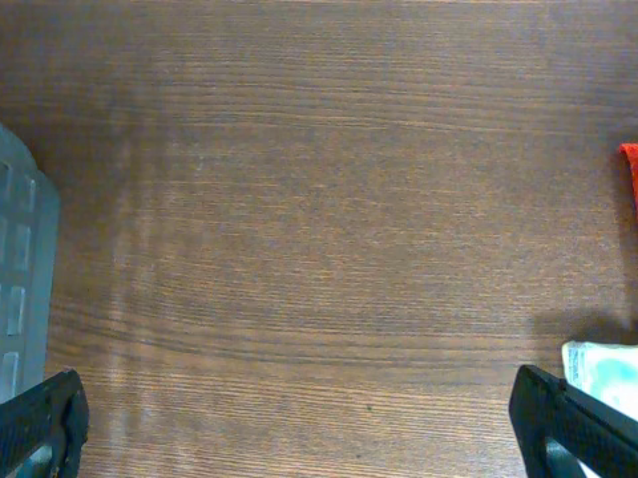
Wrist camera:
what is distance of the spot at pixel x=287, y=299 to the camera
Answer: Approx. 286 millimetres
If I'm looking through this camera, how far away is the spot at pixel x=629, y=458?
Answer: Approx. 63 millimetres
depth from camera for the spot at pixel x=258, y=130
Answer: Approx. 314 millimetres
